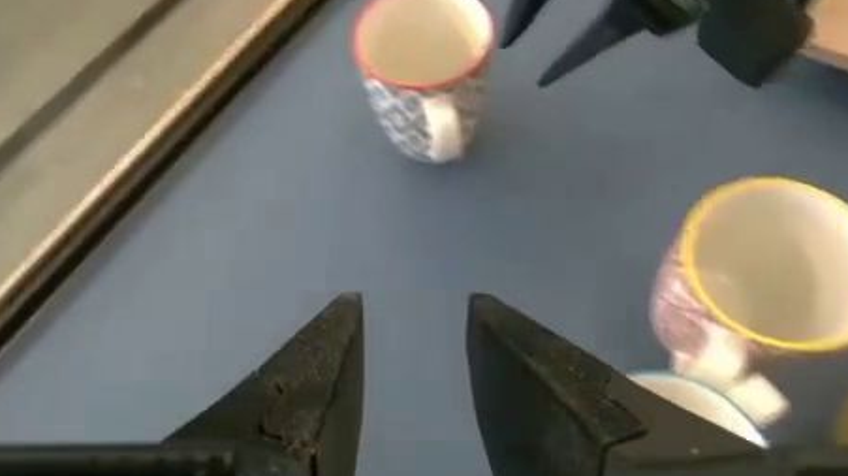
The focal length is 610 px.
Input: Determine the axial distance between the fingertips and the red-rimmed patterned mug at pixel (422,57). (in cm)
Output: The red-rimmed patterned mug at pixel (422,57): 29.3 centimeters.
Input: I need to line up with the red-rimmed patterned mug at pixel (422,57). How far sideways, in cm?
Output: Estimate: 2.7 centimeters to the right.
